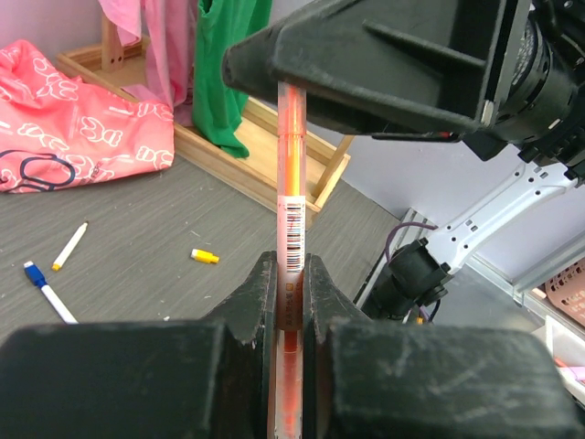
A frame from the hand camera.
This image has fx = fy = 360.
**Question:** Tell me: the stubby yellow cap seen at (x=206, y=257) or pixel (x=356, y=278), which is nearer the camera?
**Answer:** stubby yellow cap seen at (x=206, y=257)

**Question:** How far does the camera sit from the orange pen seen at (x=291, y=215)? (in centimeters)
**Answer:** 11.9

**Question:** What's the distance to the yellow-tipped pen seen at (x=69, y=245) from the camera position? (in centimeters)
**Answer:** 47.3

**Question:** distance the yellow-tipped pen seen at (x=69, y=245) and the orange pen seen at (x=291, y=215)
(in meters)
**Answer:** 0.463

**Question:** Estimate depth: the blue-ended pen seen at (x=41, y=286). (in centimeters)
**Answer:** 42.5

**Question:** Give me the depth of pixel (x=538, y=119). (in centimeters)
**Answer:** 20.1

